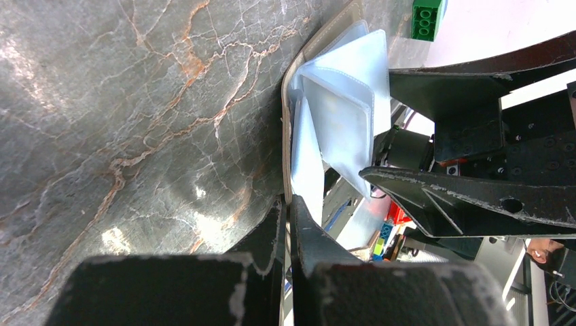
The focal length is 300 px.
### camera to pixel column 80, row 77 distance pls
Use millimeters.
Maybe 81 millimeters.

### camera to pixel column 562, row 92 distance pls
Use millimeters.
Maybe 183 millimeters.

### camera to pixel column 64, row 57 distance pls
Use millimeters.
Maybe 77 millimeters.

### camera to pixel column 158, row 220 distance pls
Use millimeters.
Maybe 123 millimeters.

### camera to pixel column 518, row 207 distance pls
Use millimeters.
Maybe 155 millimeters.

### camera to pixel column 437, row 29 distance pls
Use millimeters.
Maybe 397 millimeters.

